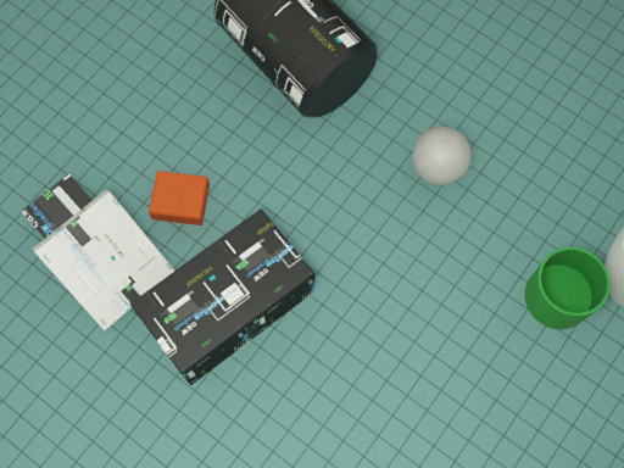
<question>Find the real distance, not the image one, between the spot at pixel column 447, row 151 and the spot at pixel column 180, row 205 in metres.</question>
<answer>0.194</answer>
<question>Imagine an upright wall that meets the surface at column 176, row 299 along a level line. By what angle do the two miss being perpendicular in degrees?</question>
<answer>0</answer>
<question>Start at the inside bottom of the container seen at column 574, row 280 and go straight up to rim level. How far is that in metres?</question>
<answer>0.034</answer>
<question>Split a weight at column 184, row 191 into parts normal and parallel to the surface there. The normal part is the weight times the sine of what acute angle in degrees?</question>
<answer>90</answer>
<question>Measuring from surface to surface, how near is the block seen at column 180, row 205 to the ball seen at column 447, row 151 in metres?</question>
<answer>0.149</answer>
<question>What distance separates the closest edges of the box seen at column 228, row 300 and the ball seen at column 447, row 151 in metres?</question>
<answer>0.111</answer>
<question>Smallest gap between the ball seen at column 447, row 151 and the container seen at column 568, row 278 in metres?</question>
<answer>0.084</answer>
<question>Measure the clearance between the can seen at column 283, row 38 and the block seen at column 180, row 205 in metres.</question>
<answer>0.081</answer>
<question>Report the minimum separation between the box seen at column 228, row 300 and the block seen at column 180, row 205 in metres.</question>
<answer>0.031</answer>
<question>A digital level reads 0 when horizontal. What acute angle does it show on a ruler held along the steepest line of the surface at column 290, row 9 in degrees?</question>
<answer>6</answer>
